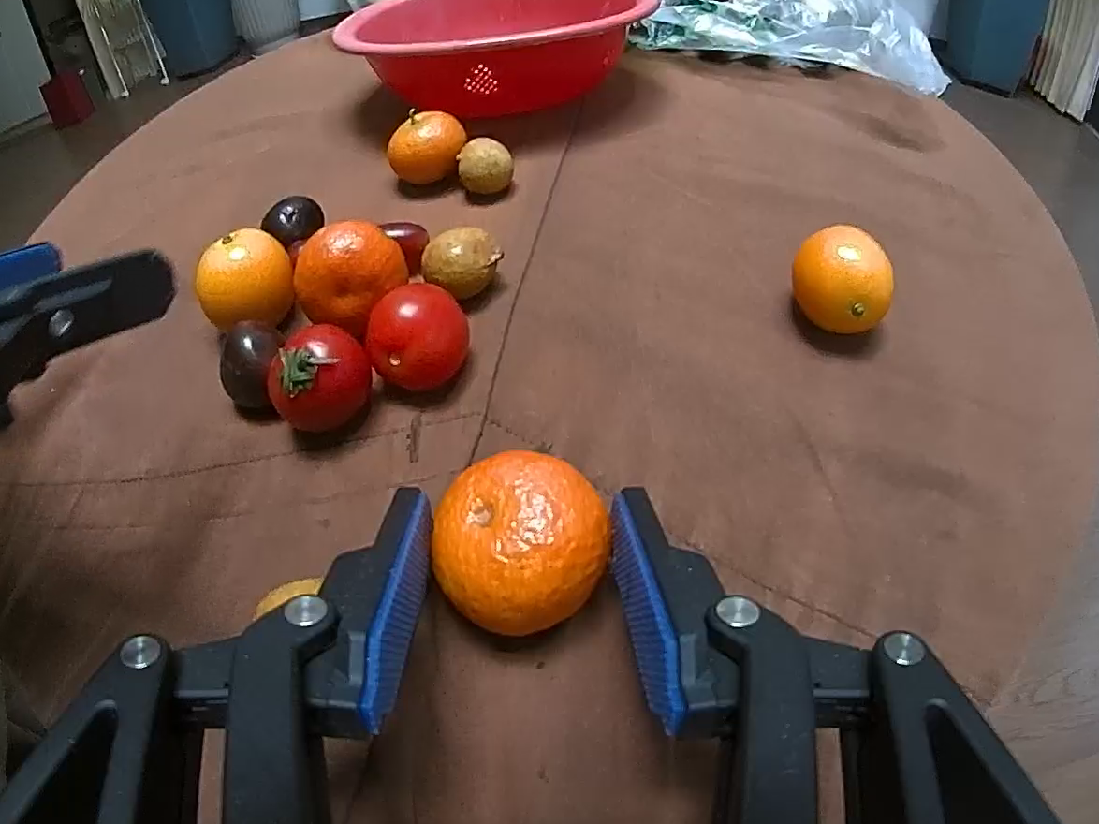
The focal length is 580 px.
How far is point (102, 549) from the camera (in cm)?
14.6
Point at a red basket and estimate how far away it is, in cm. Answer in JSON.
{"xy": [529, 40], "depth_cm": 23.5}
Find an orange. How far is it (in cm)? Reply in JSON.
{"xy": [519, 551], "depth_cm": 10.8}
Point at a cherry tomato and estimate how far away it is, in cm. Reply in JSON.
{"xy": [420, 328], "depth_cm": 16.2}
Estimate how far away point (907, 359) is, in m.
0.167
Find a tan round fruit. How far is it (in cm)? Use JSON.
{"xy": [461, 260], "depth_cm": 19.1}
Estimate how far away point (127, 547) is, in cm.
14.6
